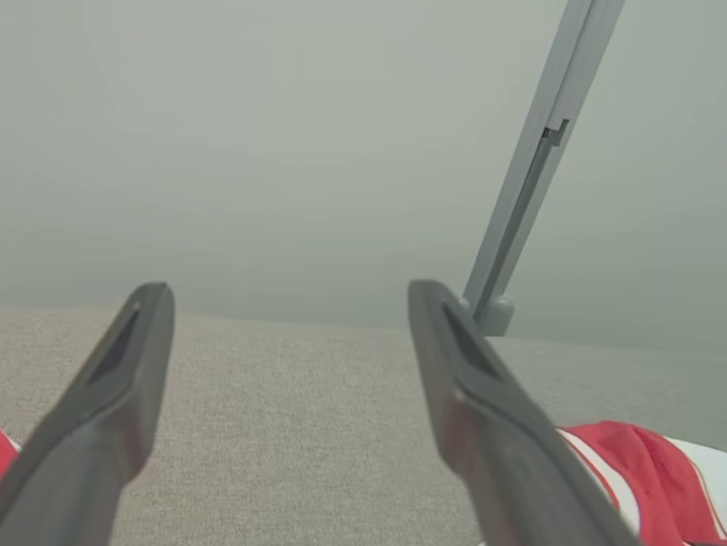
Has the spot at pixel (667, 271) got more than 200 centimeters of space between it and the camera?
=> No.
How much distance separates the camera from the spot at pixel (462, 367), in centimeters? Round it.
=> Approx. 8 centimeters.
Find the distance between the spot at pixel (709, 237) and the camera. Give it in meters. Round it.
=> Approx. 0.87 meters.
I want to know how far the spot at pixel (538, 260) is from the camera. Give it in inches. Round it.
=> Approx. 33 inches.
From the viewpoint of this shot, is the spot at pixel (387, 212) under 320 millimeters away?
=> No.
